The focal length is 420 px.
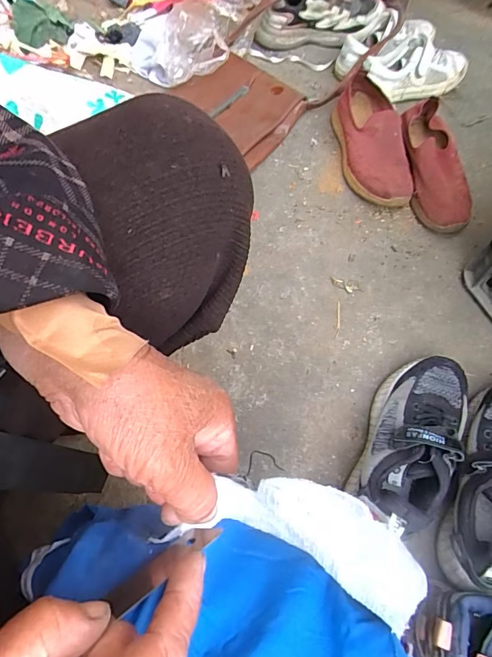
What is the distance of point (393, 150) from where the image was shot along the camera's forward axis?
0.618 m

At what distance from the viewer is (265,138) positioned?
0.699 meters

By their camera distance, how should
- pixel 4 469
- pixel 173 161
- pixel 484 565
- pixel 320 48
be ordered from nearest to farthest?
pixel 173 161 → pixel 4 469 → pixel 484 565 → pixel 320 48

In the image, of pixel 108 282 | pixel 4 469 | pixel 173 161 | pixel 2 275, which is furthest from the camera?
pixel 4 469

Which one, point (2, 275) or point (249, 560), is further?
point (249, 560)

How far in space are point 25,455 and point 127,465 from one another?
0.422ft

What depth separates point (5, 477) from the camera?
24.9 centimetres

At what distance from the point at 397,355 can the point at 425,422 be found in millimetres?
116

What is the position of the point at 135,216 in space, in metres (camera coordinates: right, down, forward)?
(-0.059, -0.060, 0.222)

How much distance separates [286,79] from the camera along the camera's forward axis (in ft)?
2.549

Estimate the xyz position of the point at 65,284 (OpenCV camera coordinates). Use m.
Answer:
(-0.071, -0.017, 0.164)

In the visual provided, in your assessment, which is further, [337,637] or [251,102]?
[251,102]

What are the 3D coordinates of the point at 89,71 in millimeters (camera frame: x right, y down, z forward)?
(-307, -504, 817)

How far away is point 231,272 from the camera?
10.68 inches

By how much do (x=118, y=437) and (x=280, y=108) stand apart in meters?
0.687

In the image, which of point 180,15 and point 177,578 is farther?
point 180,15

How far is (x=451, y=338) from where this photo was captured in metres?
0.562

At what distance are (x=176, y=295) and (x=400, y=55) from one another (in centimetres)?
69.7

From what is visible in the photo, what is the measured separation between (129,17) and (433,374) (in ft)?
2.974

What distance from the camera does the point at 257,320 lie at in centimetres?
58.6

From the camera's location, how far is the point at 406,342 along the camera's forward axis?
56.6cm

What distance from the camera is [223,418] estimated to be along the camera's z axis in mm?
203

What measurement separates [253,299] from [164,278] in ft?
1.195
